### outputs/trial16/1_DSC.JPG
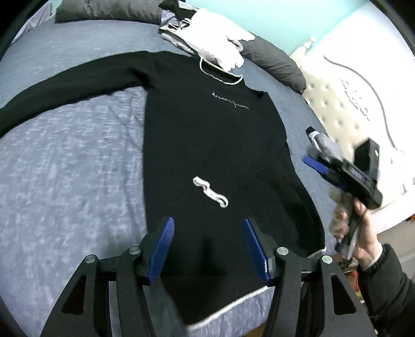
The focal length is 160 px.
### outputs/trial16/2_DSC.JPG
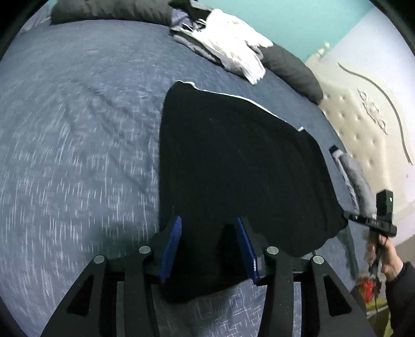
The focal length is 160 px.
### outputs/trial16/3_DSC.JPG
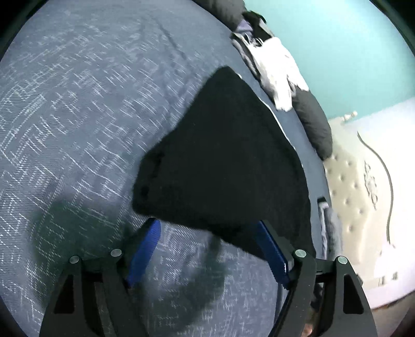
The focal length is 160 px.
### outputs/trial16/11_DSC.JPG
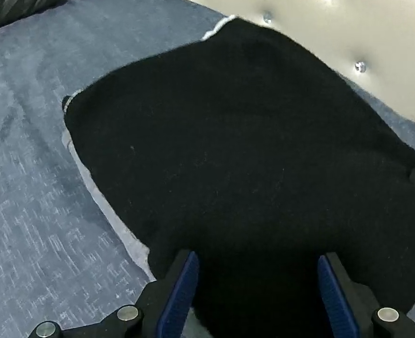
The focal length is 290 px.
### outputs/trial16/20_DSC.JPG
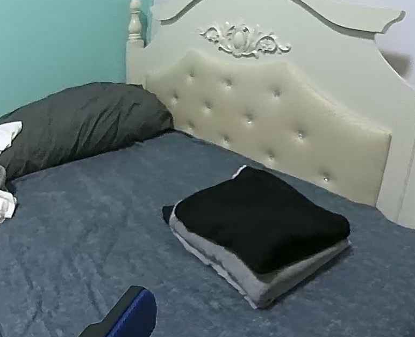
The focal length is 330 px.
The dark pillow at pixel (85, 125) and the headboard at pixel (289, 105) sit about 71.2 cm from each other.
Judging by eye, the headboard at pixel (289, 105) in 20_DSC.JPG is 90.1 cm from the camera.
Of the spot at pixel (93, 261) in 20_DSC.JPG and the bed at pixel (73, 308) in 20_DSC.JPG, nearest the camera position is the bed at pixel (73, 308) in 20_DSC.JPG.
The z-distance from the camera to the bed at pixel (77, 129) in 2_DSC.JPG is 12.6 cm.
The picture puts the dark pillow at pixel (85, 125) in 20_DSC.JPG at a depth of 113.4 cm.
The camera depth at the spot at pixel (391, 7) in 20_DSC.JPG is 69.2 cm.
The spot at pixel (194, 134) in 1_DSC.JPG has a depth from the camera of 27.7 cm.
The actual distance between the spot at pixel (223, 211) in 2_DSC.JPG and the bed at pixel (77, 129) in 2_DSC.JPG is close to 18.0 cm.
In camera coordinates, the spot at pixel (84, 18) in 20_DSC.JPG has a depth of 133.9 cm.
